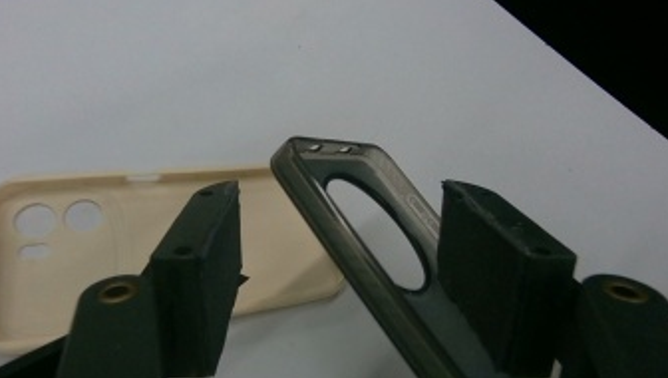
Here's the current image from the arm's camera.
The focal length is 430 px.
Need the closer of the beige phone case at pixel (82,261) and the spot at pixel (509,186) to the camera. the beige phone case at pixel (82,261)
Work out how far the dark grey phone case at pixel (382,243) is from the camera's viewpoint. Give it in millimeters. That's 261 millimeters.
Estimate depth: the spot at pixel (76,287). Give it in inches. Depth: 7.5 inches.
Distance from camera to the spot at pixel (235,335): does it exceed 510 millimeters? Nope
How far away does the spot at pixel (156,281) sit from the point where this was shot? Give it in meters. It's about 0.068 meters away.
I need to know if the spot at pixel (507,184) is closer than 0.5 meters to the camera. Yep
